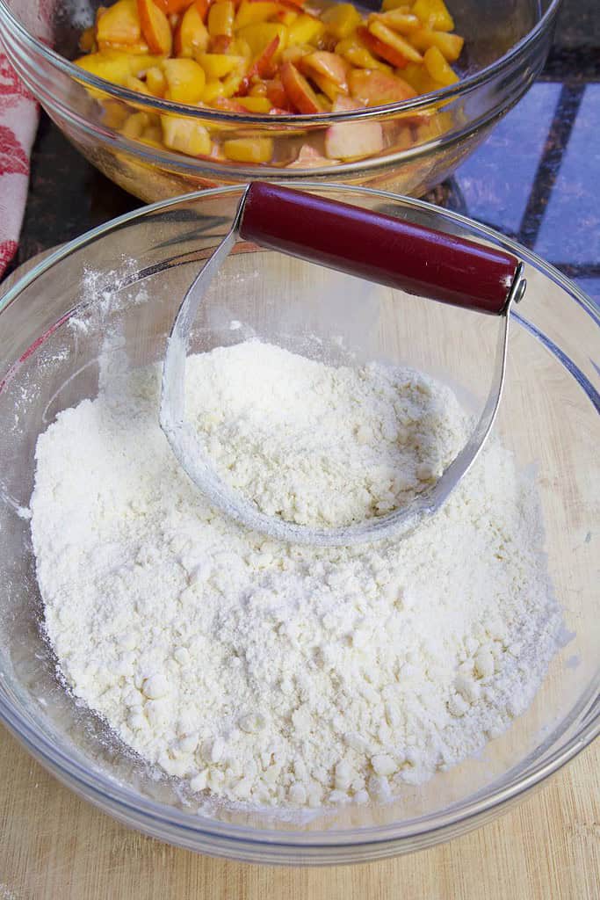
the pastry cutter-the yellow peach slice seen at (x=379, y=87) closer to camera: the pastry cutter
less depth (the point at (x=591, y=619) vs the point at (x=465, y=56)): the point at (x=591, y=619)
the point at (x=75, y=715) distance from viewpoint: 45.2 cm
estimated depth of the point at (x=253, y=553): 47.6 cm
true distance the pastry cutter seen at (x=368, y=262) to the yellow peach slice seen at (x=379, y=87): 15.0 cm
